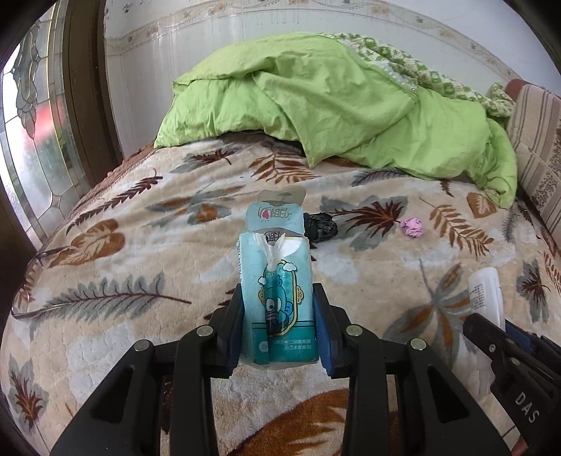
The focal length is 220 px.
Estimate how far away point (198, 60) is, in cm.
57.9
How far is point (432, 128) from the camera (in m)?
0.392
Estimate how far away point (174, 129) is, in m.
0.480
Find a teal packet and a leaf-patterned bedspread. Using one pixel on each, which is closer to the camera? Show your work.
Teal packet: pixel (275, 265), depth ≈ 10.8 cm
Leaf-patterned bedspread: pixel (150, 266), depth ≈ 21.4 cm
Depths: 10.8 < 21.4
Closer: teal packet
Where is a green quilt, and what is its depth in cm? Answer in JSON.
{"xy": [365, 106], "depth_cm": 37.6}
